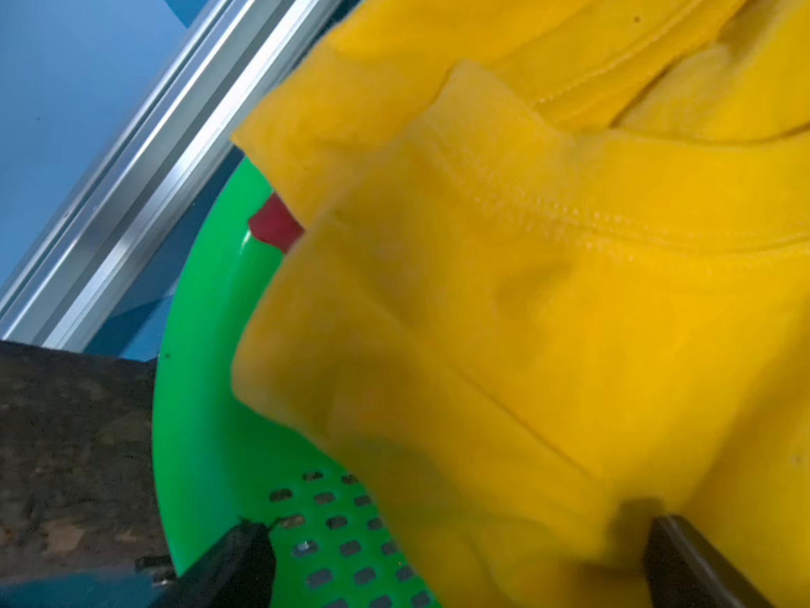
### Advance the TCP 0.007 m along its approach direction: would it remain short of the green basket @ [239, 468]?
yes

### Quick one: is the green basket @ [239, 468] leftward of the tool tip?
yes

